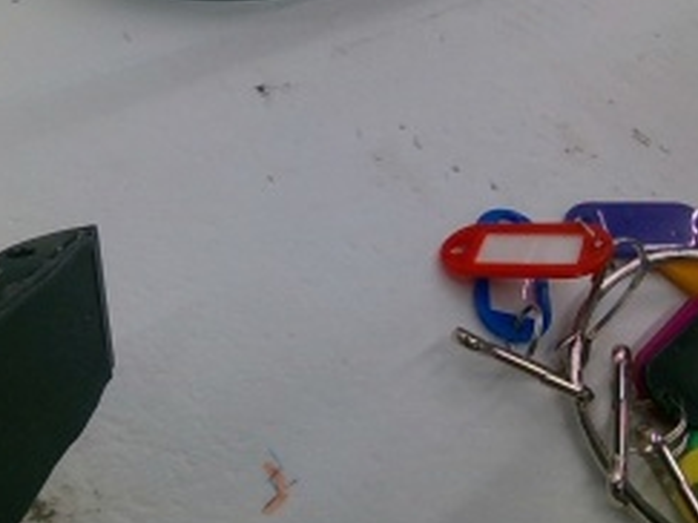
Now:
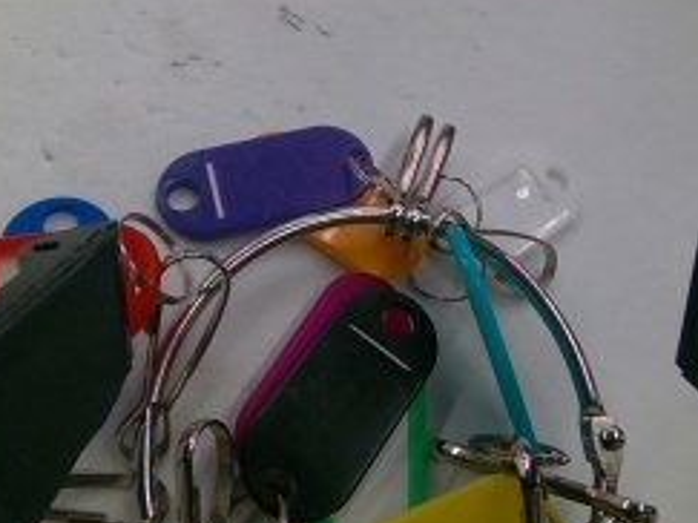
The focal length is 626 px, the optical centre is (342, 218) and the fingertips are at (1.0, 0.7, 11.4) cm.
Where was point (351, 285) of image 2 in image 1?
out of view
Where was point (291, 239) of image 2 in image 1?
[653, 266]
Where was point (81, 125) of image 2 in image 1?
[513, 173]
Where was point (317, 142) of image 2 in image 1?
[674, 211]
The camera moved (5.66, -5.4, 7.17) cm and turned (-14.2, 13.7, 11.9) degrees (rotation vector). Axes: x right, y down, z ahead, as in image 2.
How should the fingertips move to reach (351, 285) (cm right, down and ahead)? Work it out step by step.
Match in image 1: out of view, so can't triangulate
Depth ≈ 12.7 cm
Right of the camera = (x - centre x) * depth / focal length = (351 - 342) * 12.7 / 626 = 0.2 cm
Down from the camera = (y - centre y) * depth / focal length = (285 - 218) * 12.7 / 626 = 1.4 cm
From the fingertips = (right, down, depth) - fingertips = (0.2, 1.4, 12.7) - (1.0, 0.7, 11.4) = (-0.8, 0.7, 1.3) cm
Would closing now pinch that exact spot? maybe
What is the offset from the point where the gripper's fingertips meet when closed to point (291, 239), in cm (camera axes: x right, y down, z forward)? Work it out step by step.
Match in image 1: (653, 266)
Lens distortion: small
Corrected for the turn = (653, 266) rotated by (14.2, -13.7, -11.9) degrees = (476, 66)
Shift in x = 476 - 291 = 185 px
Pixels from centre = 476 - 342 = 134 px
Depth = (focal length * move right - pixels from centre * move ahead) / shift = (626 * 5.66 - 134 * 7.17) / 185 = (3543.16 - 960.78) / 185 = 2582.38 / 185 = 14.0 cm
Right of the camera = (x - centre x) * depth / focal length = (291 - 342) * 14.0 / 626 = -1.1 cm
Down from the camera = (y - centre y) * depth / focal length = (239 - 218) * 14.0 / 626 = 0.5 cm
From the fingertips = (right, down, depth) - fingertips = (-1.1, 0.5, 14.0) - (1.0, 0.7, 11.4) = (-2.1, -0.2, 2.6) cm
Would closing now pinch that exact spot? no
